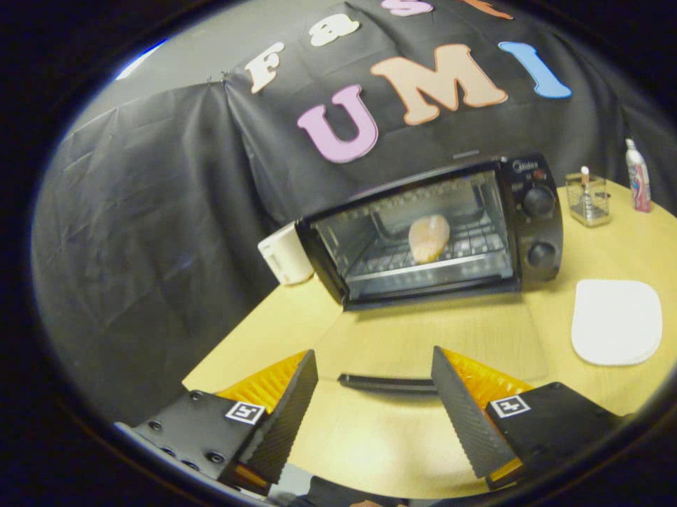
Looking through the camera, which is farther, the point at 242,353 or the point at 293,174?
the point at 293,174

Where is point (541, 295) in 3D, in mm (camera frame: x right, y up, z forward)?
(257, -60, 207)

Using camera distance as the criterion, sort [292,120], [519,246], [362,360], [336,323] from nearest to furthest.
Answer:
[519,246] → [362,360] → [336,323] → [292,120]

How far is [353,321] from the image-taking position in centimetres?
34.9

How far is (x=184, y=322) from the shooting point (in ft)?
2.347

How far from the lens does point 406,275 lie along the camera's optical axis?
330 mm

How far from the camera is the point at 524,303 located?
21.4 cm

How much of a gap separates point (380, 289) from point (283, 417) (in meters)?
0.286

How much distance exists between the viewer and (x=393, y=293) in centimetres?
32.2

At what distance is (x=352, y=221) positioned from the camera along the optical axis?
410 mm

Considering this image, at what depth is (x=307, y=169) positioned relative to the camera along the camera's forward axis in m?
0.858

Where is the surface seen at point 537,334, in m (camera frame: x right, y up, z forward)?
(0.210, -0.101, 0.165)

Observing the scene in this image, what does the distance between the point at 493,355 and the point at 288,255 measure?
1.738 feet

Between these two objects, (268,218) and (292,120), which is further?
(268,218)

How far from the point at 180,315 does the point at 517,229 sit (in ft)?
3.317

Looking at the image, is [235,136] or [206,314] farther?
[235,136]

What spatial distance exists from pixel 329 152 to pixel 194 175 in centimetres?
58.3

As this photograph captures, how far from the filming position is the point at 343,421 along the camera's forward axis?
182 mm

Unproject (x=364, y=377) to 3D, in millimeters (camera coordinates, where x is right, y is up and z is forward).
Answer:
(22, -146, 205)

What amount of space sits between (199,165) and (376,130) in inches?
29.23

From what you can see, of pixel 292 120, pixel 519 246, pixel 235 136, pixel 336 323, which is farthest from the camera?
pixel 235 136

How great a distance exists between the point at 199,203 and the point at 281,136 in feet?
1.488

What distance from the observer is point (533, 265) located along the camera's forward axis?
0.199 m
